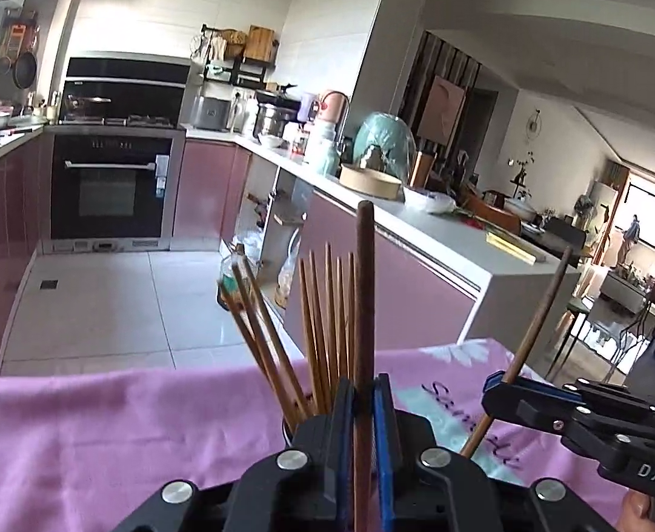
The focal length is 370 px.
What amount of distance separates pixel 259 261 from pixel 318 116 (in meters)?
0.790

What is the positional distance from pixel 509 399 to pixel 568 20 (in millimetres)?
2538

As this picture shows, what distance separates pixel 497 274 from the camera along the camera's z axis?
2.450 ft

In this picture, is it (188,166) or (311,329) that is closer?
(311,329)

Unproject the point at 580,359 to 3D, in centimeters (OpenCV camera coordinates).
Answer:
(241.3, 86.4, 289.0)

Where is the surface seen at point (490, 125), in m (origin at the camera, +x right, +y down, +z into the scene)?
(1.938, -1.744, 4.006)

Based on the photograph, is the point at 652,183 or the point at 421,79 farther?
the point at 652,183

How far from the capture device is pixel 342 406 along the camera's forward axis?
0.099 metres

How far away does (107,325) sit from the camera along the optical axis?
1469 mm

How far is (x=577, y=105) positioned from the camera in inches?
133.17

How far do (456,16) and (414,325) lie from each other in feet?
8.980

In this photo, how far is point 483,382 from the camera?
0.503 meters

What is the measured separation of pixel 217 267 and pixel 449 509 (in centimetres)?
229.5

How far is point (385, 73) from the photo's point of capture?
1.718 m

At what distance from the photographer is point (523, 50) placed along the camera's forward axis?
2.866m

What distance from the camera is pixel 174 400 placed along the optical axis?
0.334 metres

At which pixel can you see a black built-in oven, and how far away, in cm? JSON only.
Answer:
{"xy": [113, 191], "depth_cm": 193.1}

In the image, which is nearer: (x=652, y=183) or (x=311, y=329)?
(x=311, y=329)
